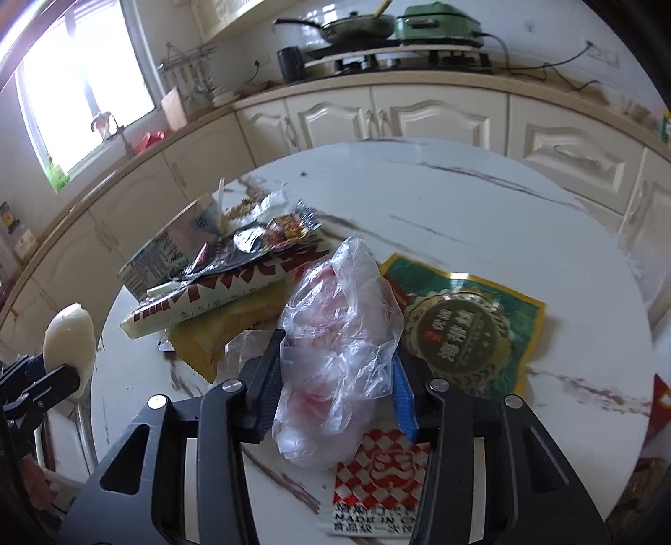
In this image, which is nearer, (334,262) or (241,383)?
(241,383)

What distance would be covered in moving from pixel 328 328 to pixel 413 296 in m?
0.07

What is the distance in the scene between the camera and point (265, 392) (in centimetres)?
7.9

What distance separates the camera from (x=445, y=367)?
123 millimetres

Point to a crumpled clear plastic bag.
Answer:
(340, 336)

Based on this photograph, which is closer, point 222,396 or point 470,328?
point 222,396

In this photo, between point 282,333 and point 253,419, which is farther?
point 282,333

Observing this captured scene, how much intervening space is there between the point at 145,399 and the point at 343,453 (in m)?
0.17

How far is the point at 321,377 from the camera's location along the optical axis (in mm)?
105

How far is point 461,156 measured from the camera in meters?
0.30

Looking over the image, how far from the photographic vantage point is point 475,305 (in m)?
0.14

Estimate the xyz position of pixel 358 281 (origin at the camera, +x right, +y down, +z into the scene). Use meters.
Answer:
(0.012, 0.005, 0.122)

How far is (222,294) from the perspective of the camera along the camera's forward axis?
0.459ft

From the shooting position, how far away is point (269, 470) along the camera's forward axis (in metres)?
0.11

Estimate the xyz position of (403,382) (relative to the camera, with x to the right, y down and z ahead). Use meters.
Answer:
(0.026, 0.041, 0.086)

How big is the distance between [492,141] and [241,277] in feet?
2.35

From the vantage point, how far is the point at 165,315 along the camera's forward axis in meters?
0.13

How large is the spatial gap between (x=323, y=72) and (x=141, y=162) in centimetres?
108.7
